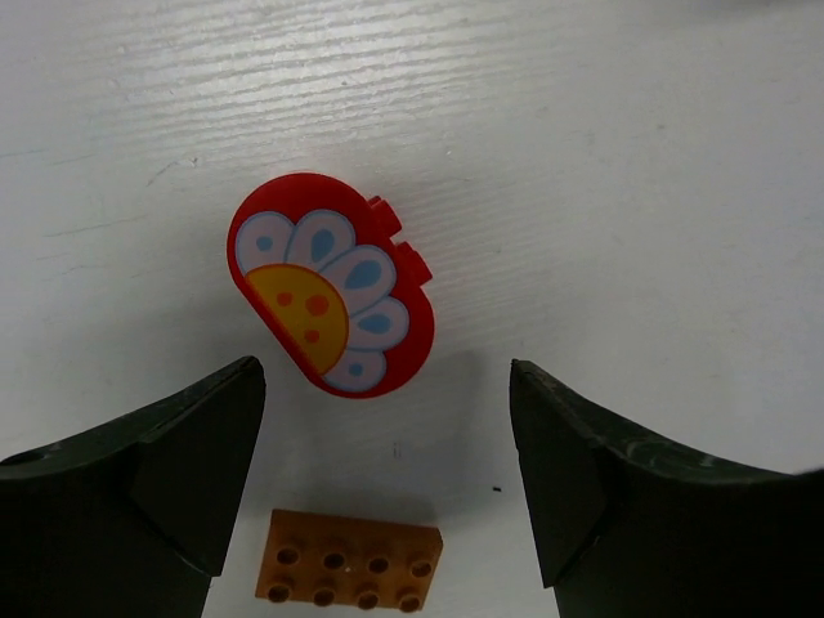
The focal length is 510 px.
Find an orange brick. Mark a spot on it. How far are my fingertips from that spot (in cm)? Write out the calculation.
Where the fingertips would meet: pixel (384, 370), depth ~ 14.9 cm
Orange brick: pixel (325, 560), depth ~ 17.7 cm
Ahead = object depth - fingertip depth = 17.7 - 14.9 = 2.8 cm
Right of the fingertips ~ -2.2 cm
Down from the fingertips ~ 7.0 cm
Total distance = sqrt(ahead**2 + right**2 + down**2) = sqrt(2.8**2 + (-2.2)**2 + 7.0**2) = 7.9 cm
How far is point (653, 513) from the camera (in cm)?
6.3
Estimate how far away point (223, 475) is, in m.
0.12
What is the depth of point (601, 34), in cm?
15.1
